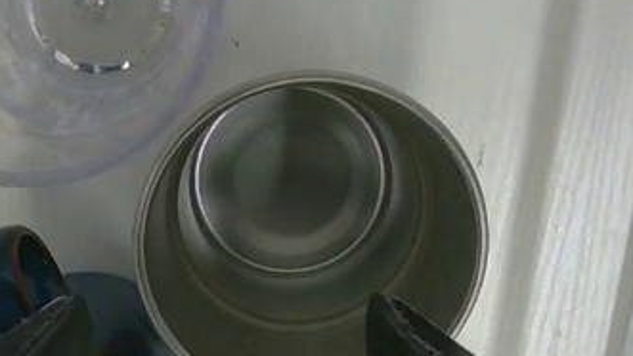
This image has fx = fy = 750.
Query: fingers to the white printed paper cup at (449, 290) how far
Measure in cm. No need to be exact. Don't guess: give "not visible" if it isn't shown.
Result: not visible
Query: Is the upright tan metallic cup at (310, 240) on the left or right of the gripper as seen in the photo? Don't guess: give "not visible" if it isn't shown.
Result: right
